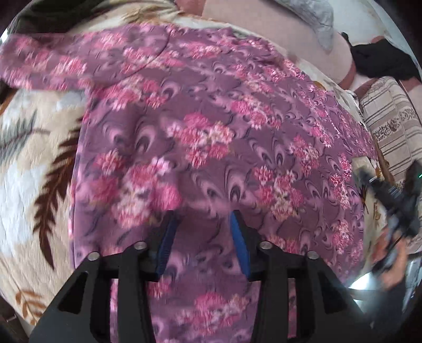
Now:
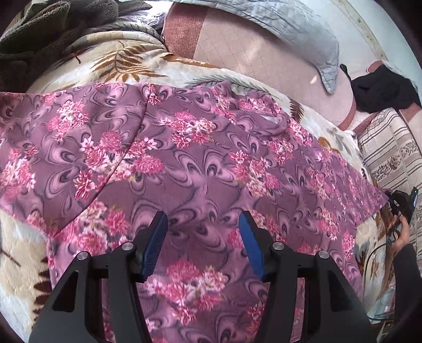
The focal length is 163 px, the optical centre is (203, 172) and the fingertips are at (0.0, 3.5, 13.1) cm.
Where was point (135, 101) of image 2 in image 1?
[161, 34]
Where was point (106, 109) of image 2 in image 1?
[140, 37]
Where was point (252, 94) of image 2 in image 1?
[250, 37]
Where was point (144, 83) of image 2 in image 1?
[166, 24]
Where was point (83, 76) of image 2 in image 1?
[115, 23]
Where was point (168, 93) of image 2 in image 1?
[185, 31]
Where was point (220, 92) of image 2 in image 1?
[225, 32]
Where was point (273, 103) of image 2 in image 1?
[268, 44]
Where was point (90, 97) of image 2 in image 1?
[126, 30]
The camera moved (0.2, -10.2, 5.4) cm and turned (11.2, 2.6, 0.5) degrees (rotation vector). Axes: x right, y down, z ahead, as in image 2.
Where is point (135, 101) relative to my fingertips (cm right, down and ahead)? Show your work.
Same point in image 1: (161, 34)
Lens distortion: too large to triangulate
Depth ≈ 17.1 cm
Right of the camera ≈ -8.1 cm
Down from the camera ≈ -8.5 cm
Offset = (right, down, depth) - fingertips = (-8.1, -8.5, 17.1) - (0.0, 3.5, 13.1) = (-8.1, -12.0, 4.0) cm
Would the fingertips close on that exact spot? no
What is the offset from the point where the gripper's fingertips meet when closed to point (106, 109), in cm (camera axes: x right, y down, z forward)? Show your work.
Same point in image 1: (140, 37)
Lens distortion: too large to triangulate
Depth ≈ 15.5 cm
Right of the camera ≈ -11.3 cm
Down from the camera ≈ -7.4 cm
Offset = (right, down, depth) - fingertips = (-11.3, -7.4, 15.5) - (0.0, 3.5, 13.1) = (-11.3, -10.9, 2.4) cm
Would the fingertips close on that exact spot? no
